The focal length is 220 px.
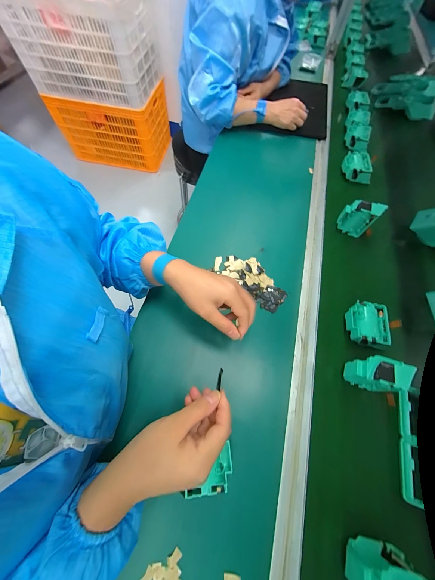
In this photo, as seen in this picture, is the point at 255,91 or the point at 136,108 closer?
the point at 255,91

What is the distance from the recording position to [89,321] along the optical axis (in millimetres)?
238

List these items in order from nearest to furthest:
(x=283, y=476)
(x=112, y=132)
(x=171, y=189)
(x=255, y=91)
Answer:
1. (x=283, y=476)
2. (x=255, y=91)
3. (x=112, y=132)
4. (x=171, y=189)

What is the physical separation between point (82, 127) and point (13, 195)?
173.6 centimetres

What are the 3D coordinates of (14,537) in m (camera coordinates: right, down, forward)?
(-0.162, 0.197, 0.172)

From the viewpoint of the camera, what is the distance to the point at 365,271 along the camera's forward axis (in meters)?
0.54

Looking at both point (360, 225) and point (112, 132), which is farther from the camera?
point (112, 132)

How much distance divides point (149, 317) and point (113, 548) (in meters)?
0.29

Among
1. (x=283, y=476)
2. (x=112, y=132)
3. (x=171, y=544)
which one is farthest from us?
(x=112, y=132)

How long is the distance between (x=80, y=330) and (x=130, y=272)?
13.1cm

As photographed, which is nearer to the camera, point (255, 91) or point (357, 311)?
point (357, 311)

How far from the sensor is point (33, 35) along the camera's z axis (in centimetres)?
105.8

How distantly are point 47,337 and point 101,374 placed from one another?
7.4 centimetres

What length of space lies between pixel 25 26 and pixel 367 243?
1793mm

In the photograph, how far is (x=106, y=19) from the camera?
967 mm

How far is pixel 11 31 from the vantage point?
41.67 inches

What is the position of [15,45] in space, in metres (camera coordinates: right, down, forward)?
(-1.027, -1.244, 1.100)

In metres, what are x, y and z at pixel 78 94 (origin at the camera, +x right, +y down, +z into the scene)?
(-0.804, -1.130, 1.250)

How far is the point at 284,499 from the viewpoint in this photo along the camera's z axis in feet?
1.02

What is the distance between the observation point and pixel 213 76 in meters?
0.57

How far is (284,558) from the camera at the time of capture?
279 mm

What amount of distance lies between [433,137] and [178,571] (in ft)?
4.36

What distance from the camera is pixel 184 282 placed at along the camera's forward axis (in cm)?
30.9
